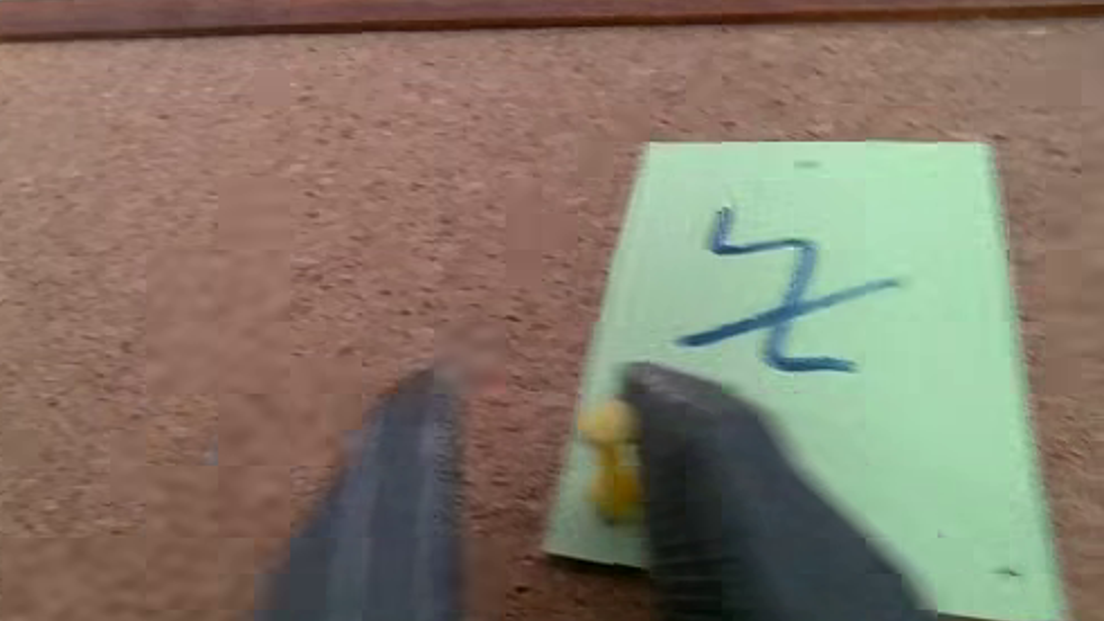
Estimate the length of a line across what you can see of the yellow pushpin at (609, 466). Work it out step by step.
True span ≈ 1.4 cm
Opposite edges: (605, 404), (613, 523)
Apparent span = √((613 - 605)² + (523 - 404)²) = 119 px
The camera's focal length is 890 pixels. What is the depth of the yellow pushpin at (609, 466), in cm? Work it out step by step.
Depth = focal length × true span / apparent span = 890 × 1.4 / 119 = 10.5 cm
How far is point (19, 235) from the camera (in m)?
0.167
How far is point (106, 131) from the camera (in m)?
0.185
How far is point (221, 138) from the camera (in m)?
0.175
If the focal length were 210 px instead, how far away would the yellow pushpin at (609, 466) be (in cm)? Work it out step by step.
Depth = focal length × true span / apparent span = 210 × 1.4 / 119 = 2.5 cm
